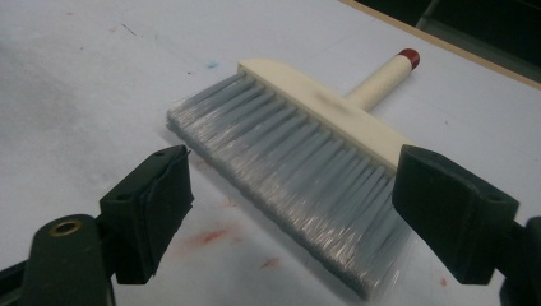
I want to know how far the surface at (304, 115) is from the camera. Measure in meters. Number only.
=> 0.182
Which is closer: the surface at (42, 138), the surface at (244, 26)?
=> surface at (42, 138)
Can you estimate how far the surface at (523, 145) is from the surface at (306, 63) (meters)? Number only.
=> 0.207
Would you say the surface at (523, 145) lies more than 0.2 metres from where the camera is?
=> Yes.
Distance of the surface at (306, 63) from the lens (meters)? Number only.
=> 0.265
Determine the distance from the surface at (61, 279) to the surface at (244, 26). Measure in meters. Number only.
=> 0.288
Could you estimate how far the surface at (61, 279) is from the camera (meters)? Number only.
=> 0.048
